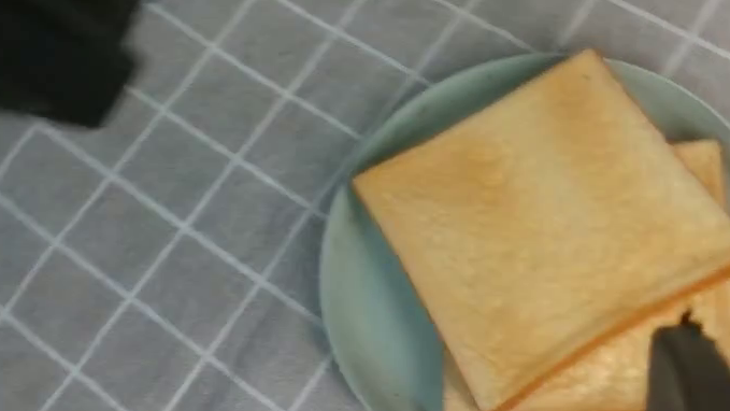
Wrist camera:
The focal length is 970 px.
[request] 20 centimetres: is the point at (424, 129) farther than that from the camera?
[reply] yes
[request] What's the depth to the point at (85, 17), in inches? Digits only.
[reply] 10.2
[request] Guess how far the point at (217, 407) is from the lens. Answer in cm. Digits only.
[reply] 43.2
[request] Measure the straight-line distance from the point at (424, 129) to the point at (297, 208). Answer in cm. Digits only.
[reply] 7.0
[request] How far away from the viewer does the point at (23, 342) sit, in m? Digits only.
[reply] 0.463
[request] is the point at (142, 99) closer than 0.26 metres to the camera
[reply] no
